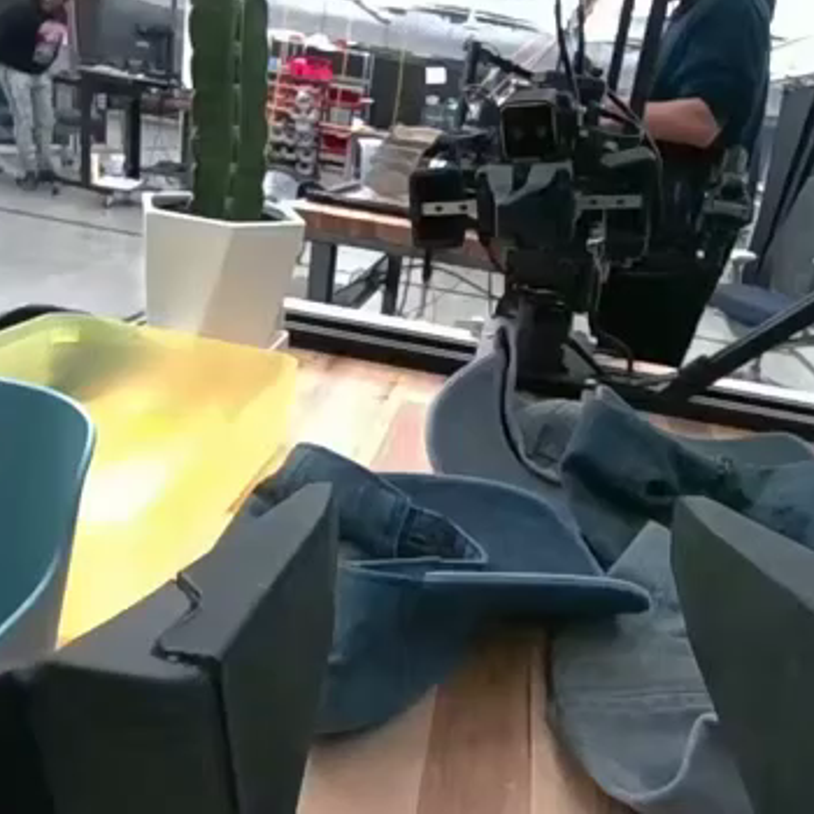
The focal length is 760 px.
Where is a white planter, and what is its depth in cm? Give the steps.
Pixel: (217, 263)
Opposite edges: (146, 260), (289, 279)
Size in pixels = √((289 - 146)² + (279 - 260)²) = 144 px
Physical size ≈ 12.1 cm
Distance = focal length · physical size / size in pixels = 760 · 12.1 / 144 = 63.9 cm
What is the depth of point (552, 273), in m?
0.723
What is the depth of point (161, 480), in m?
0.490
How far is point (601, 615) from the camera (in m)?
0.385
